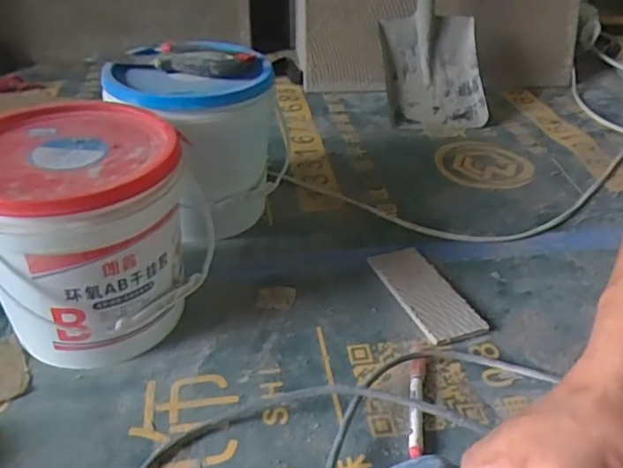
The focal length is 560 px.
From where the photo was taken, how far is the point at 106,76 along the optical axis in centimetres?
64.7

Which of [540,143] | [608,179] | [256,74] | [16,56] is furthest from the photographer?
[16,56]

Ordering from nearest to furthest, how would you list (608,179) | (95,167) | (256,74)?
(95,167) → (256,74) → (608,179)

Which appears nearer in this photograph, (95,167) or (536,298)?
(95,167)

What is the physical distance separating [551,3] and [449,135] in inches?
17.21

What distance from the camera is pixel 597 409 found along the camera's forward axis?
0.817 ft

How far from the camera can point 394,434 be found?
516 mm

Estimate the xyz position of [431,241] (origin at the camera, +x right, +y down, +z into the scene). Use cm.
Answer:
(16.2, 1.0, 75.9)

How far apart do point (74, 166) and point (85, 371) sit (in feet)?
0.678

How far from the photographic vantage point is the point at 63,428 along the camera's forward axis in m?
0.503

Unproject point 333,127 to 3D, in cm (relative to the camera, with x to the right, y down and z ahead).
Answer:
(3.9, -19.2, 101.9)

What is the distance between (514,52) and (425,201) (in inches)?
20.80

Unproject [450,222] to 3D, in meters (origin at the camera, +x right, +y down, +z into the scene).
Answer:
(0.197, -0.016, 0.799)

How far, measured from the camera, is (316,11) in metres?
1.092

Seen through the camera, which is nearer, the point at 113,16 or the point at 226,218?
the point at 226,218

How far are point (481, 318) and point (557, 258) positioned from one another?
0.184 m

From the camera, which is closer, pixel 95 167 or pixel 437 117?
pixel 95 167

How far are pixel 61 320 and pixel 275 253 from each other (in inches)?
11.19

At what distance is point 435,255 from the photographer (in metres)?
0.737

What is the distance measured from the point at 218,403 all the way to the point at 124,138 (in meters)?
0.268

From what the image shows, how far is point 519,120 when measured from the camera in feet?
3.687

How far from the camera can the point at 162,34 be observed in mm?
1170

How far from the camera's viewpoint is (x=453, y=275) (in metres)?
0.707
